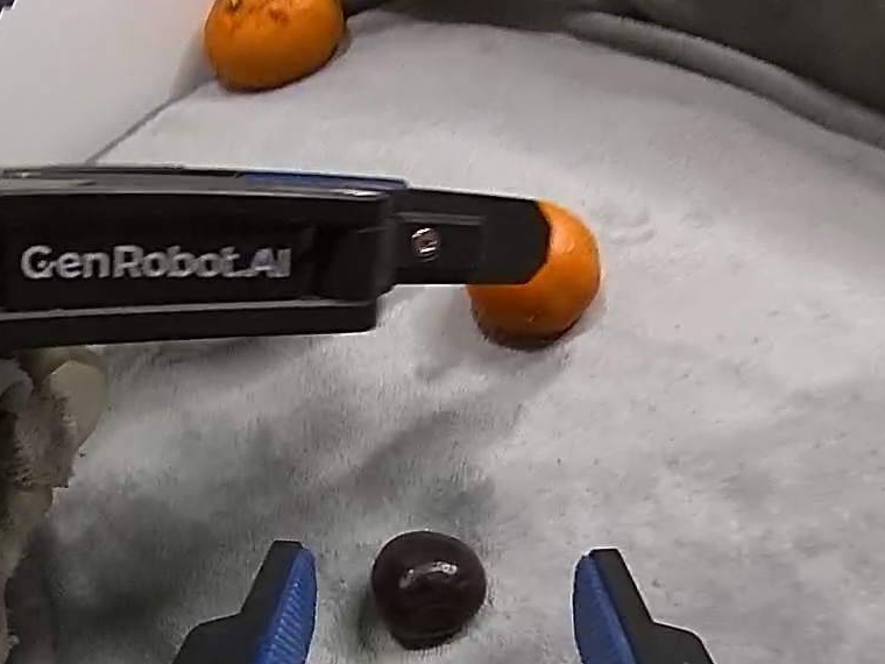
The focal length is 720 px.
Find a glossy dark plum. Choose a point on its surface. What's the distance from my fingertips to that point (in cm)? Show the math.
Where the fingertips would meet: pixel (442, 580), depth ≈ 12.9 cm
Glossy dark plum: pixel (429, 585), depth ≈ 13.8 cm
Ahead = object depth - fingertip depth = 13.8 - 12.9 = 0.9 cm
Right of the fingertips ≈ -0.3 cm
Down from the fingertips ≈ 0.4 cm
Total distance = √(ahead² + right² + down²) = √(0.9² + (-0.3)² + 0.4²) = 1.0 cm
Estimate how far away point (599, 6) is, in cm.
28.7
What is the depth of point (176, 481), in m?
0.185
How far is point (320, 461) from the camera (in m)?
0.182
